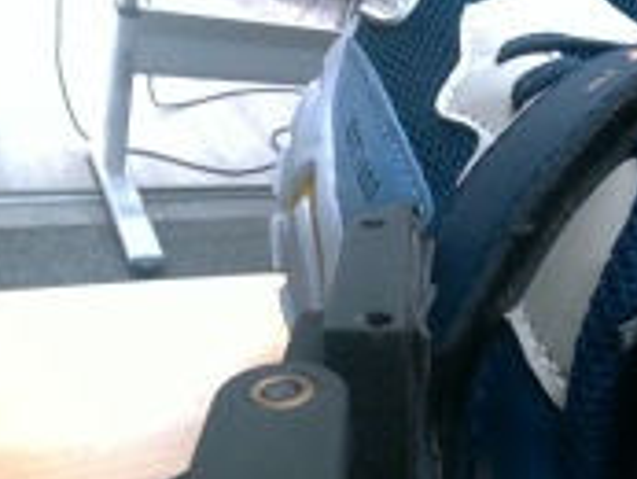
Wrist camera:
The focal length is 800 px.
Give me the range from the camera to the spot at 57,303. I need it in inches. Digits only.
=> 19.8
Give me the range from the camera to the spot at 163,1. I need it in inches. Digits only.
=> 73.3
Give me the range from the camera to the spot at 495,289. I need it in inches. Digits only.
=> 3.3
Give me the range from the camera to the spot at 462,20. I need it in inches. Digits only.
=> 6.3
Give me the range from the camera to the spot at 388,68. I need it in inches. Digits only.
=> 6.1
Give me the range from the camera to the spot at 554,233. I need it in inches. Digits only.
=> 3.3
